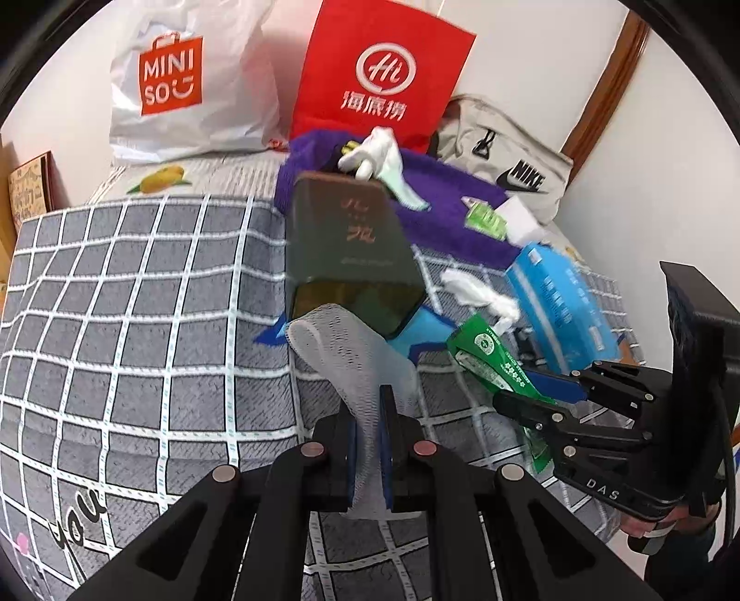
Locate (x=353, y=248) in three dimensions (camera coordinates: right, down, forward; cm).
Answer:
(-0.7, -4.3, 16.2)

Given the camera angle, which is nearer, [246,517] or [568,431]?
[246,517]

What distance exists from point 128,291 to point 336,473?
0.667 ft

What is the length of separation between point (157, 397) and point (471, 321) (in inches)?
8.55

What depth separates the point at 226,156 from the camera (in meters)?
0.306

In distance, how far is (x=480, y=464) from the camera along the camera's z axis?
166 mm

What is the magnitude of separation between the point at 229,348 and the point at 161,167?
0.300 metres

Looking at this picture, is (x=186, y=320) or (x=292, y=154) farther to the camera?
(x=292, y=154)

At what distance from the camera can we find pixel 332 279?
146 millimetres

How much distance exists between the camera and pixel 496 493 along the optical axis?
0.198ft

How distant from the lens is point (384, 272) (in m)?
0.160

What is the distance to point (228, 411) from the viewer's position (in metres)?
0.141

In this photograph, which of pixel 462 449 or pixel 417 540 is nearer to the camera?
pixel 417 540

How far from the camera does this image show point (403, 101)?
0.330m

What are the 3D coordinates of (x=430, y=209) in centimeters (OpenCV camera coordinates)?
(8.6, -14.6, 34.3)

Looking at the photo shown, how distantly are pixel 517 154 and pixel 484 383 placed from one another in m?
0.457

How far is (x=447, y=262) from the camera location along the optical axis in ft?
0.939
